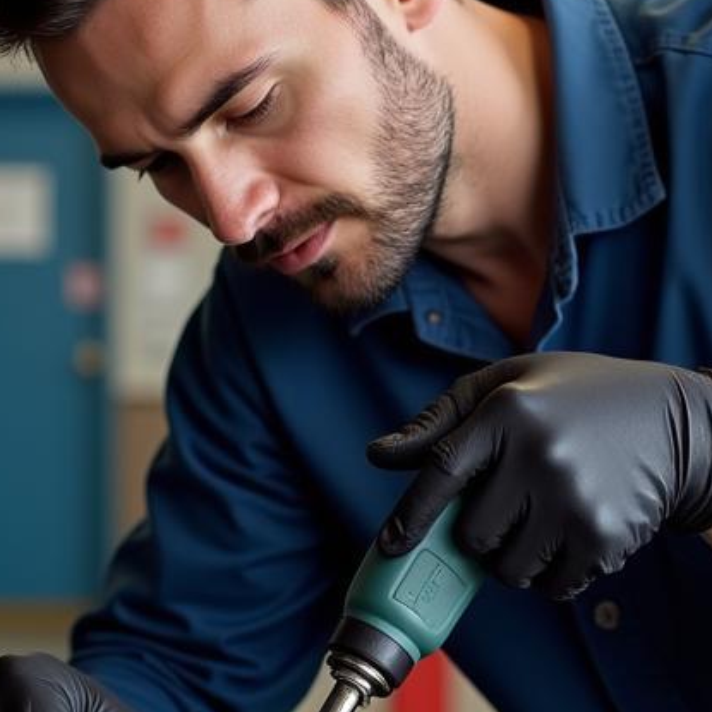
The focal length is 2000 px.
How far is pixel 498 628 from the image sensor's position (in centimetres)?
131

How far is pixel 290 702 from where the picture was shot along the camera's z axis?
147cm

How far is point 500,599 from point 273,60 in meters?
0.39

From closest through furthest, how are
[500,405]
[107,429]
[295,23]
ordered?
[500,405], [295,23], [107,429]

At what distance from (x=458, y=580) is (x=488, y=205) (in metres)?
0.39

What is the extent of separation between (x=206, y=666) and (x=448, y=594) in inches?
16.1

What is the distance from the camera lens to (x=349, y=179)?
1211 millimetres

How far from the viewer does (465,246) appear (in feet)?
4.52

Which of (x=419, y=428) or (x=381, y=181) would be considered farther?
(x=381, y=181)

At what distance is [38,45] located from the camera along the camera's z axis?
1184 millimetres

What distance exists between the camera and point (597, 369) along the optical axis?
3.25 ft

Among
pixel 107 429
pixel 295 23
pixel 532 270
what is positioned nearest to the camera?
pixel 295 23

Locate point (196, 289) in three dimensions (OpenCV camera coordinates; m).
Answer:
(-0.66, -0.28, 8.28)

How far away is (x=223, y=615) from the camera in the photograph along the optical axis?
1418 millimetres

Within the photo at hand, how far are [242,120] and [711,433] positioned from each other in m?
0.34

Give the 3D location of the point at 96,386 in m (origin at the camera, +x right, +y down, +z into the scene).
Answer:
(-1.08, 0.13, 8.29)

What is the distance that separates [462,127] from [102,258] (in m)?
7.02

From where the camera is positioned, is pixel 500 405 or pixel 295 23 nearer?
pixel 500 405

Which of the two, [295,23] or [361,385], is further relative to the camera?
[361,385]

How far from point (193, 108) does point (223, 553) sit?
1.32ft

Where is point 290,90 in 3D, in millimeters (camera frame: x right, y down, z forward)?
(-38, -153, 1158)

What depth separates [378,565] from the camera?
3.43 feet

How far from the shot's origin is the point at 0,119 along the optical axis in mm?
8304
